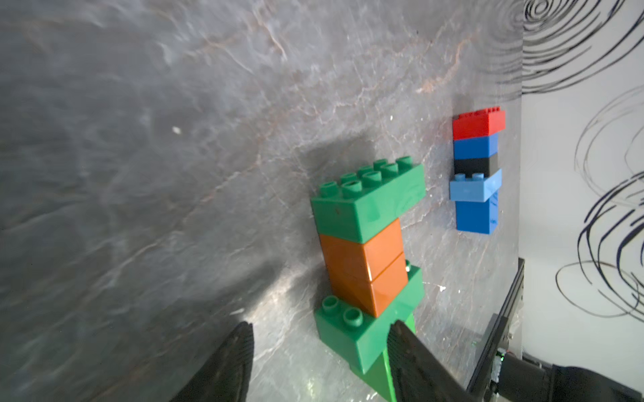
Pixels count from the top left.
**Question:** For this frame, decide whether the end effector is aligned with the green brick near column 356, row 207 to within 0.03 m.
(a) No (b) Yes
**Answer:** a

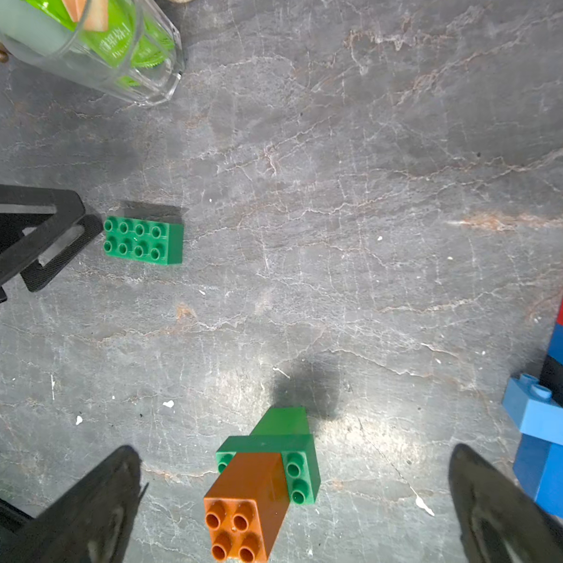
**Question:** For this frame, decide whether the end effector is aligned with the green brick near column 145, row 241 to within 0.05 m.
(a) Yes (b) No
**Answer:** b

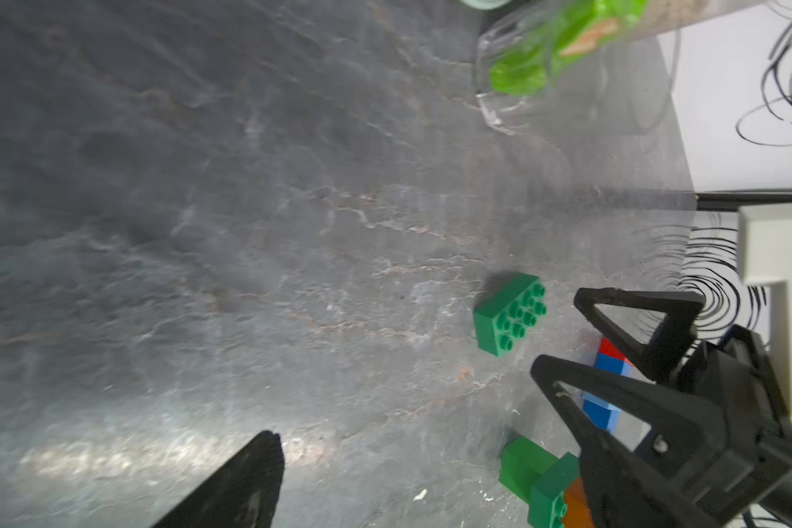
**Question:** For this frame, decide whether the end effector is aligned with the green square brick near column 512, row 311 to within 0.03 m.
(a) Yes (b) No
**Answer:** b

